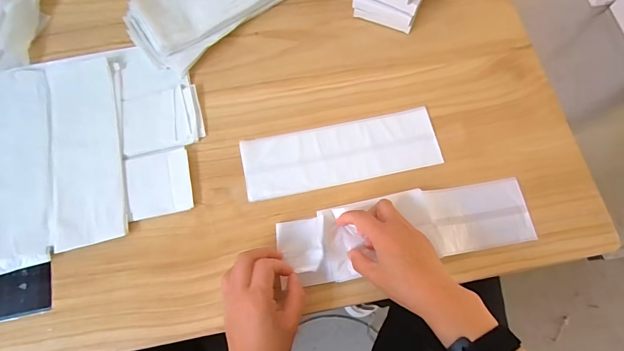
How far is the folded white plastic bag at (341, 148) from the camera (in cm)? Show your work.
Endpoints: (243, 172), (435, 136)
True span ≈ 25.2 cm
Span in pixels = √((435 − 243)² + (172 − 136)²) = 195 px
Focal length ≈ 340 px
Depth = focal length × true span / span in pixels = 340 × 25.2 / 195 = 43.9 cm
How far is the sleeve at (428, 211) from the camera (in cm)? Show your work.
Endpoints: (282, 254), (526, 201)
True span ≈ 29.2 cm
Span in pixels = √((526 − 282)² + (254 − 201)²) = 250 px
Depth = focal length × true span / span in pixels = 340 × 29.2 / 250 = 39.7 cm
